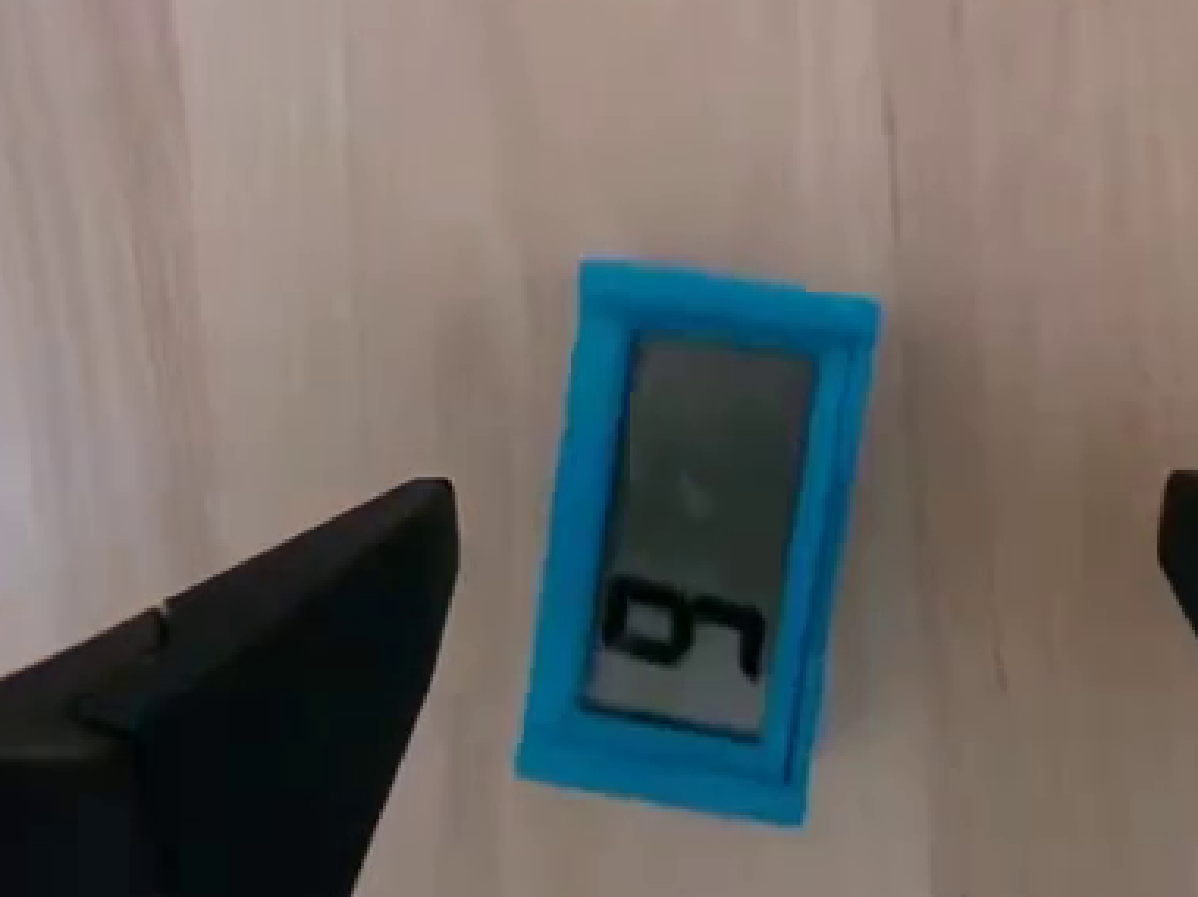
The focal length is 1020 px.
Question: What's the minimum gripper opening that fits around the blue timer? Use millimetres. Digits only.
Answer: 35

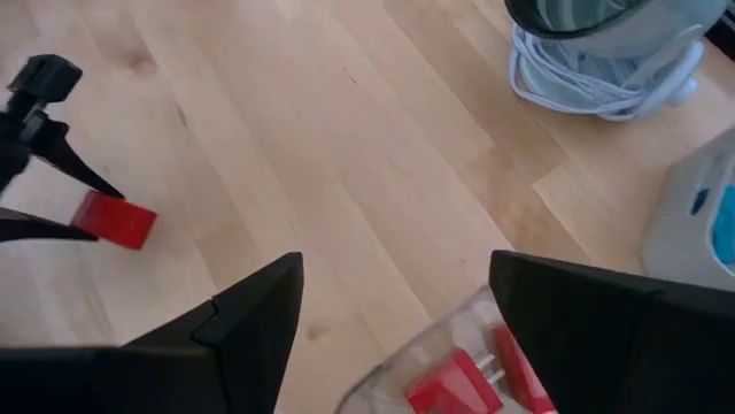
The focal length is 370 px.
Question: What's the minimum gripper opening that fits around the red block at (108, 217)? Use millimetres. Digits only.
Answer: 35

